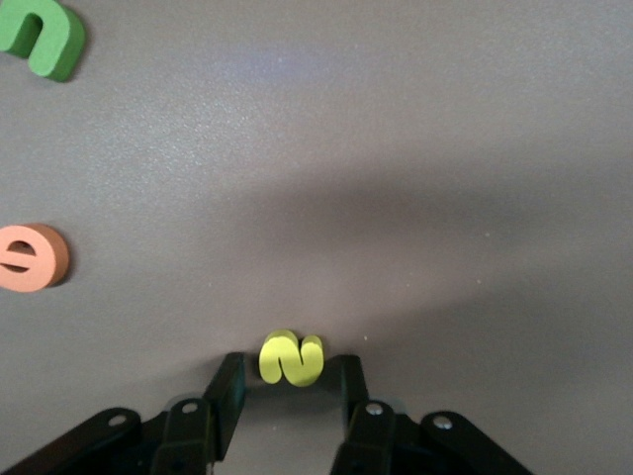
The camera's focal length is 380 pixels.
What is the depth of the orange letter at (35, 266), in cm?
14.2
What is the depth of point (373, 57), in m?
0.137
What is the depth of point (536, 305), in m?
0.151
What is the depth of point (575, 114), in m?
0.139
